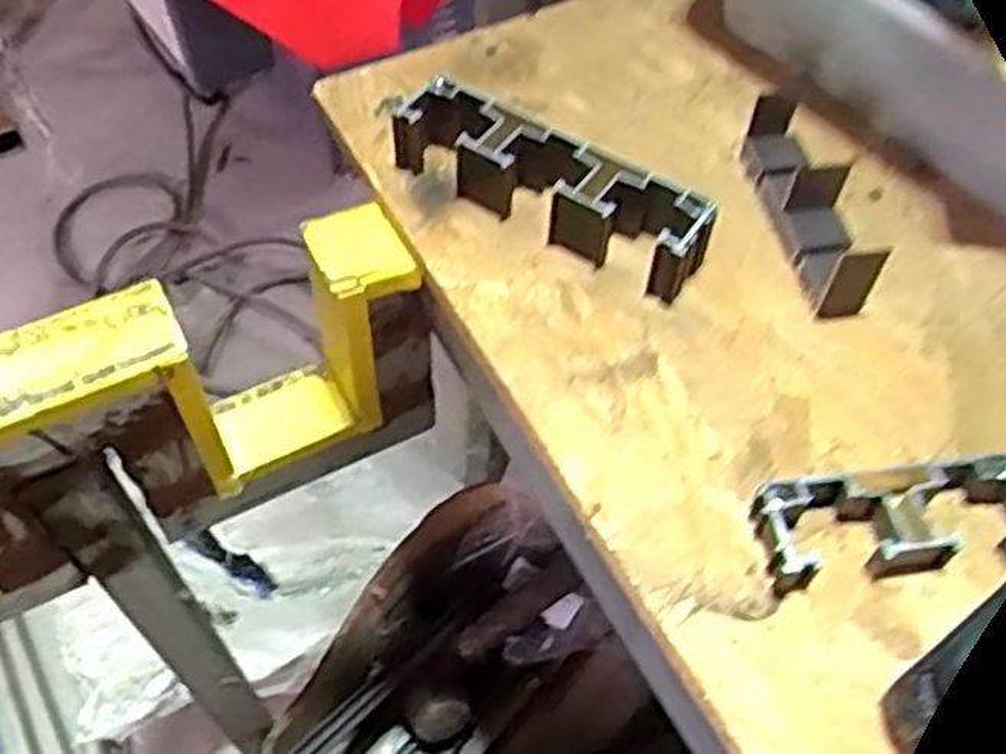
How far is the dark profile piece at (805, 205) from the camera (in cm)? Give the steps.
Endpoints: (758, 96), (862, 308)
Real size ≈ 9.5 cm
Size in the image = √((862 - 758)² + (308 - 96)²) = 236 px
Focal length ≈ 950 px
Distance = focal length × real size / size in the image = 950 × 9.5 / 236 = 38.2 cm
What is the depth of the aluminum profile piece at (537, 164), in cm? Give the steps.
Endpoints: (396, 107), (703, 261)
Real size ≈ 13.8 cm
Size in the image = √((703 - 396)² + (261 - 107)²) = 343 px
Distance = focal length × real size / size in the image = 950 × 13.8 / 343 = 38.2 cm
